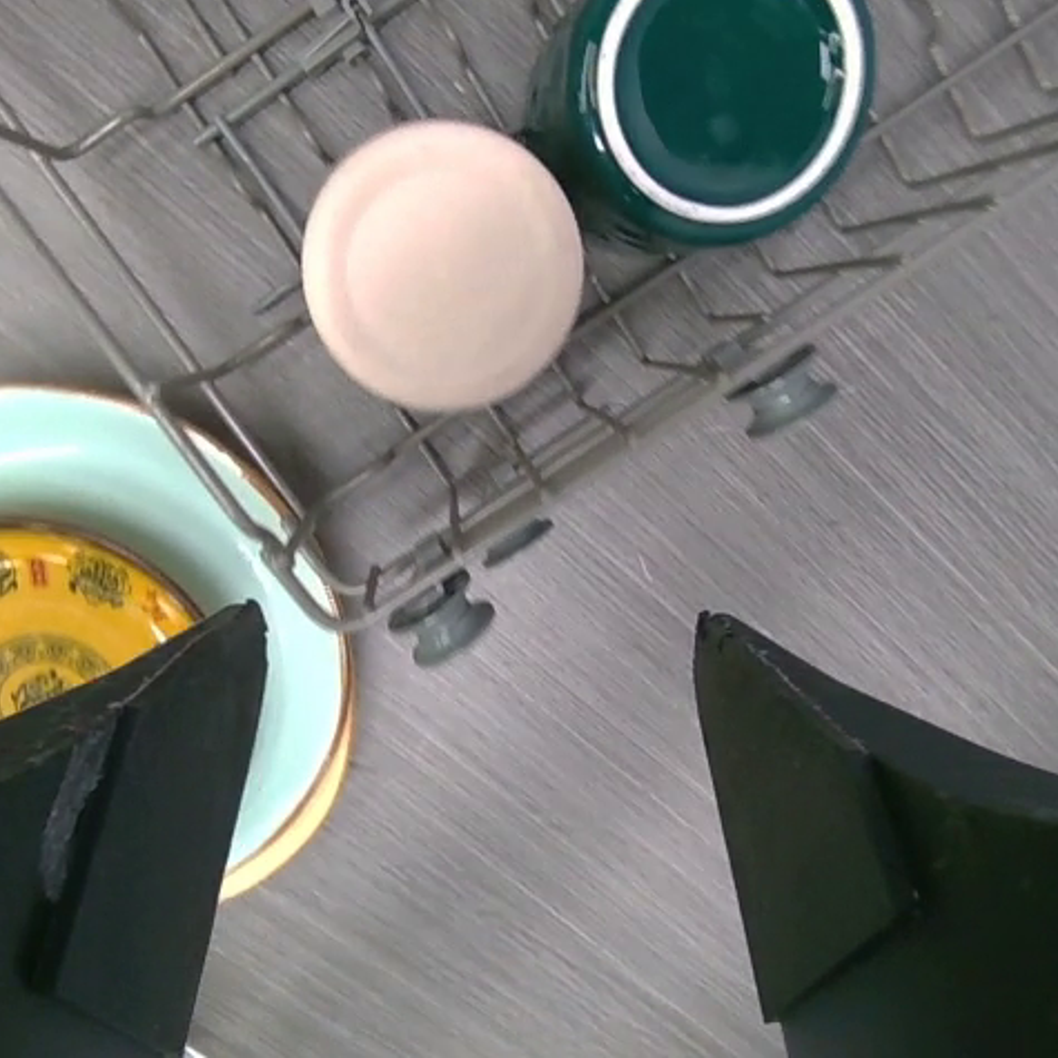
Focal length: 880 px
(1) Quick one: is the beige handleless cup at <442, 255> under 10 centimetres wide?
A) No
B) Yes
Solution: B) Yes
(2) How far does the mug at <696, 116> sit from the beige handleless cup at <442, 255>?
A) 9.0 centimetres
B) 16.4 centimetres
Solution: A) 9.0 centimetres
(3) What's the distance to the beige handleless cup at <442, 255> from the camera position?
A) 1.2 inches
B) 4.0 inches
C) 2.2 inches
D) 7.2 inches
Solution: D) 7.2 inches
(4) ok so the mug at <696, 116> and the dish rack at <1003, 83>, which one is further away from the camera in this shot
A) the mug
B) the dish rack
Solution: B) the dish rack
